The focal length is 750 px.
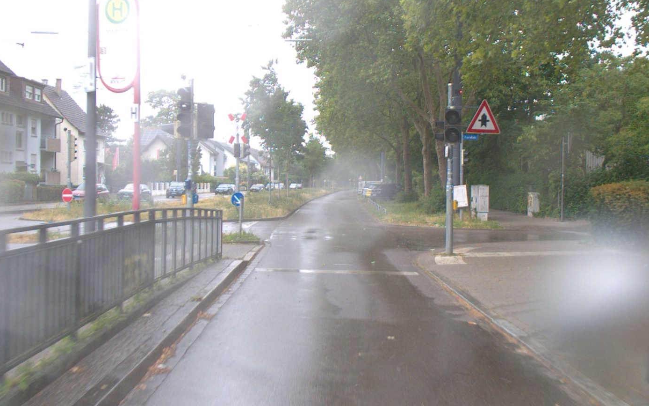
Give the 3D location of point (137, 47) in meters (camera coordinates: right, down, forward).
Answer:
(-2.19, -1.73, 8.82)

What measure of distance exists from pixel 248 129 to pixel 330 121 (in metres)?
22.3

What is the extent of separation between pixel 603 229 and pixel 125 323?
14558mm

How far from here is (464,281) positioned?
12.2m

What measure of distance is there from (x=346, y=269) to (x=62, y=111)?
6619 cm

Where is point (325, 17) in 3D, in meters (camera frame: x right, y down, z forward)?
(0.07, -8.83, 37.58)

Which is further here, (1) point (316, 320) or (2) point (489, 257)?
(2) point (489, 257)

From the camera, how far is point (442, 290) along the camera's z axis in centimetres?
1133

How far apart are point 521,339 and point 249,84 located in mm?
25044

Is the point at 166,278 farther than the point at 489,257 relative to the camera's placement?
No

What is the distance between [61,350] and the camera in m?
5.75

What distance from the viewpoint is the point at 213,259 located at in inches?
555

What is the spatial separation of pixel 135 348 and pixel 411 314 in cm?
375

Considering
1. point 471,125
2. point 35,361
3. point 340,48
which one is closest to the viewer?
point 35,361

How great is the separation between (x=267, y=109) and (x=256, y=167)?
6623mm

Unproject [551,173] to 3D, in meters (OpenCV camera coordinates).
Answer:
(9.46, -1.16, 31.26)

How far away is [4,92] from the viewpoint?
2293 inches

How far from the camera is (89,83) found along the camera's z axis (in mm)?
7069

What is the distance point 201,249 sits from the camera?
12.5m

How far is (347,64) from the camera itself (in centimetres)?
4457

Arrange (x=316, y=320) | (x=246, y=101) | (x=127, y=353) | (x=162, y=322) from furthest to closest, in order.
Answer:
(x=246, y=101) > (x=316, y=320) > (x=162, y=322) > (x=127, y=353)

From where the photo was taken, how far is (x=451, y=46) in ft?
64.9

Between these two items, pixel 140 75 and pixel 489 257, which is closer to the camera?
pixel 140 75
